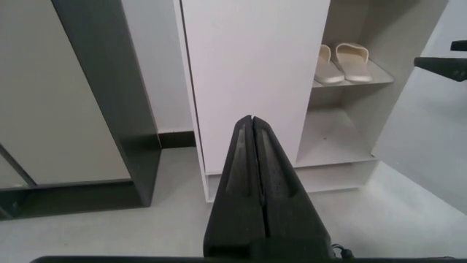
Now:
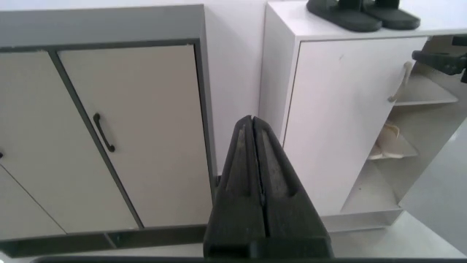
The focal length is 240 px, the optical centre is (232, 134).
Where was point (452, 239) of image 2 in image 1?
[438, 186]
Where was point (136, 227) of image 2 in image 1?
[25, 184]
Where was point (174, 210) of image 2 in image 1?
[68, 154]
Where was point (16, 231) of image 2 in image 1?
out of view
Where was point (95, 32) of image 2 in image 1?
out of view
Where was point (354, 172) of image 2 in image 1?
[303, 92]
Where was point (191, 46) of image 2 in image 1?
out of view
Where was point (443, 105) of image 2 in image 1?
[419, 0]
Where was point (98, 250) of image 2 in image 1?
out of view
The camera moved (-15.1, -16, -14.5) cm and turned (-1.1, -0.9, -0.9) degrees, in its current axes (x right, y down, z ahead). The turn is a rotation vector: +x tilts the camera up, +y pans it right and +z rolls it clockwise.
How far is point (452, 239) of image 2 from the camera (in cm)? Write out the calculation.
In image 1: (438, 186)
Lens distortion: small
Without the rotation = (438, 186) rotated by (1.1, 0.9, 0.9) degrees = (443, 185)
Shift in y = 185 - 239 = -54 px
Pixels from centre = 185 - 134 = 51 px
Depth = (focal length · move down - pixels from centre · move ahead) / shift = (240 · (-16) - 51 · (-14.5)) / (-54) = (-3840 - (-739.5)) / (-54) = -3100.5 / (-54) = 57.4 cm
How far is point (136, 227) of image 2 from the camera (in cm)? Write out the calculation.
In image 1: (25, 184)
Lens distortion: small
Without the rotation = (25, 184) rotated by (1.1, 0.9, 0.9) degrees = (32, 175)
Shift in x = 32 - 136 = -104 px
Pixels from centre = 32 - 232 = -200 px
Depth = (focal length · move right - pixels from centre · move ahead) / shift = (240 · (-15.1) - (-200) · (-14.5)) / (-104) = (-3624 - 2900) / (-104) = -6524 / (-104) = 62.7 cm
